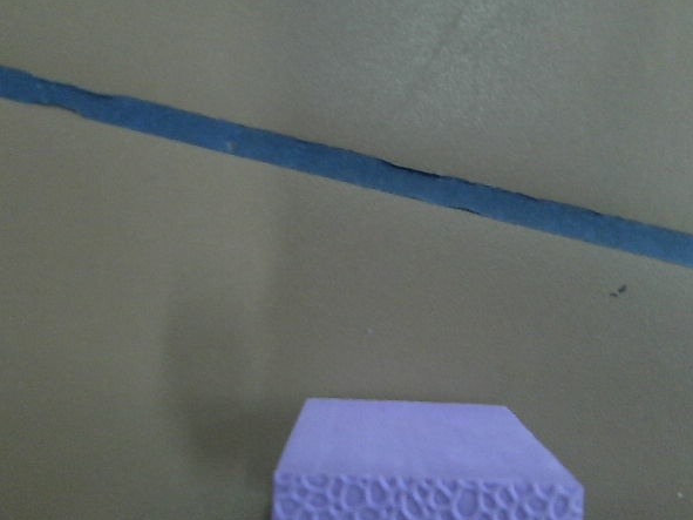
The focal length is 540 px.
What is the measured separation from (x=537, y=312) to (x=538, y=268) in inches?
0.52

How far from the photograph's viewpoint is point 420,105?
0.162 meters

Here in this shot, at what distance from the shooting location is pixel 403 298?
0.525ft

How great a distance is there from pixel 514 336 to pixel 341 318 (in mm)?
51

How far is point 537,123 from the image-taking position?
16.1 centimetres

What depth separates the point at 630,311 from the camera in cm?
16.0

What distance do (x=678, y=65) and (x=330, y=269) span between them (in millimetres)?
121

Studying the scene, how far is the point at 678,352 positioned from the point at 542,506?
0.279 ft

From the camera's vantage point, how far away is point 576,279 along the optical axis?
160mm

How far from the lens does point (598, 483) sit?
157 millimetres

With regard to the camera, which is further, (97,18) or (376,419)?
(97,18)

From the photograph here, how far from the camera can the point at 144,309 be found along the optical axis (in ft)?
0.528

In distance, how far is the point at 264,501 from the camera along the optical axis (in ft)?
0.517

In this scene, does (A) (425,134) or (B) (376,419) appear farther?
(A) (425,134)

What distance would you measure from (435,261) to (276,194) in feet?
0.170

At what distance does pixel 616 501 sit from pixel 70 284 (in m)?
0.173

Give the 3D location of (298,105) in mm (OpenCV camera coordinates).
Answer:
(-14, -47, 163)

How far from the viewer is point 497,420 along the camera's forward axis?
14.8 cm

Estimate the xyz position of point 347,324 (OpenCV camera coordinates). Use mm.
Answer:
(0, 19, 159)

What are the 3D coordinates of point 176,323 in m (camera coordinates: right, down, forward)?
(-0.050, 0.019, 0.160)
